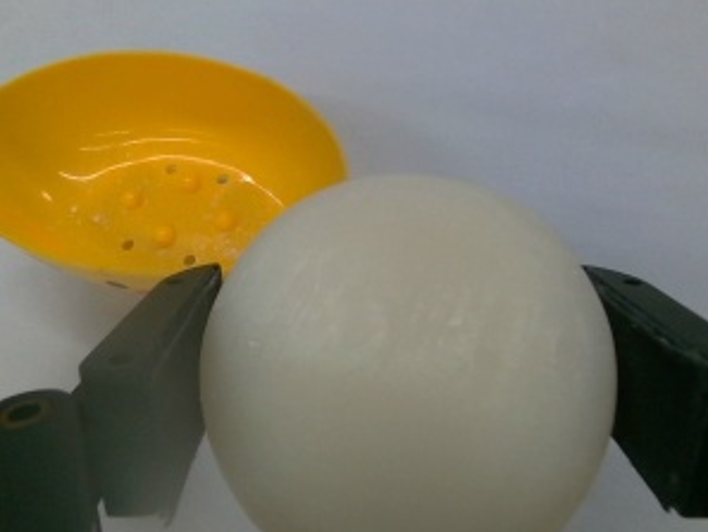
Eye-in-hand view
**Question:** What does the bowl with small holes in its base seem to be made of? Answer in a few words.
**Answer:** Shiny plastic

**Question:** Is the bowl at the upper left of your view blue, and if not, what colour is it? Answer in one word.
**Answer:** Yellow

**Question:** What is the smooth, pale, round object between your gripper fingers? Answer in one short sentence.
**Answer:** It is a ball.

**Question:** Estimate the distance between the camera and the white ball at (408, 361). In mm, please. Leave out the unit.
**Answer:** 63

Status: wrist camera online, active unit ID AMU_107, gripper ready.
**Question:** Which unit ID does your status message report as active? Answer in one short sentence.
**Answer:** The active unit ID is AMU_107.

**Question:** Report the depth value at the orange bowl at (134, 168). In mm, please. Leave out the unit.
**Answer:** 183

